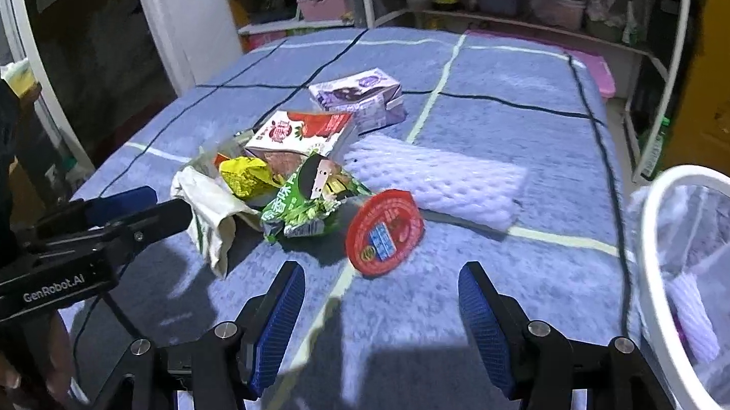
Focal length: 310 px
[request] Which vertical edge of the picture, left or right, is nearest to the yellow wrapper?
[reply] left
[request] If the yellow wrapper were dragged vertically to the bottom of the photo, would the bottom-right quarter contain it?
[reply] no
